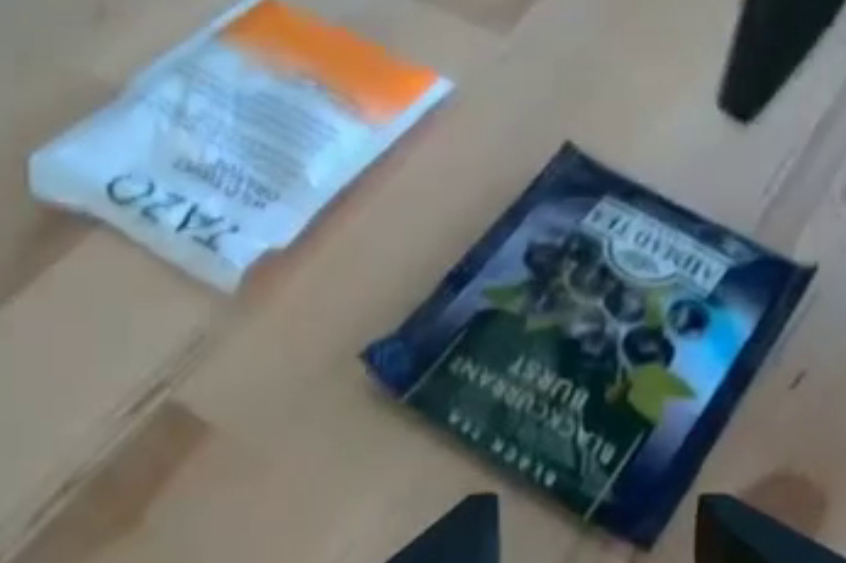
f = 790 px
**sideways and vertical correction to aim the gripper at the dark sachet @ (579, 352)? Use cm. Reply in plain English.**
Slide 0.2 centimeters left and 0.8 centimeters up.

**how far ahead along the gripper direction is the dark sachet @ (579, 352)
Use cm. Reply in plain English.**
Looks like 5.5 centimeters.

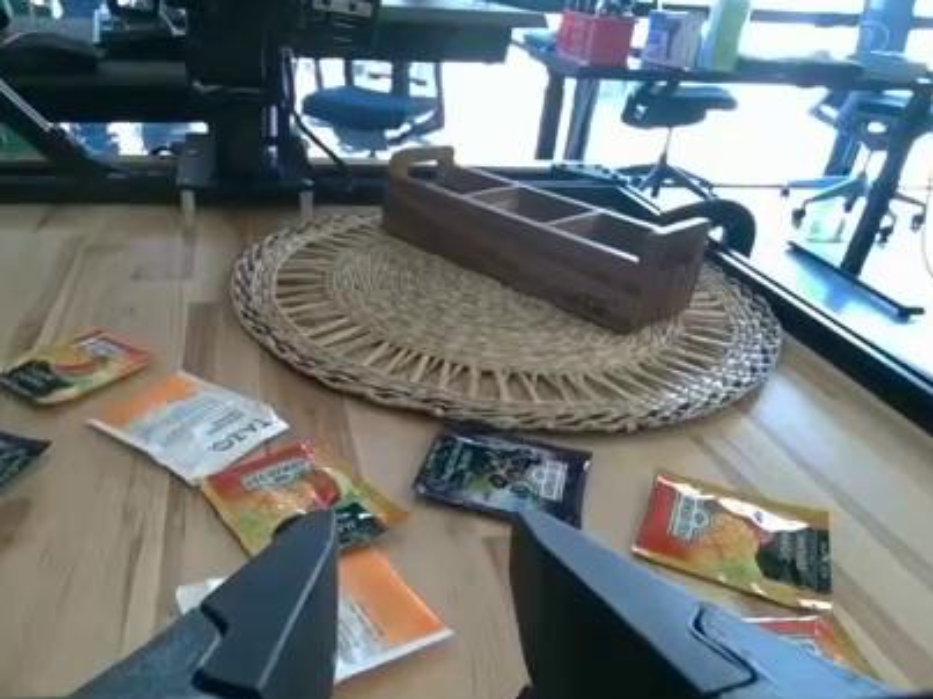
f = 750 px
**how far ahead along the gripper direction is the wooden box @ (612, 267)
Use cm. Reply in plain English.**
Looks like 38.2 centimeters.

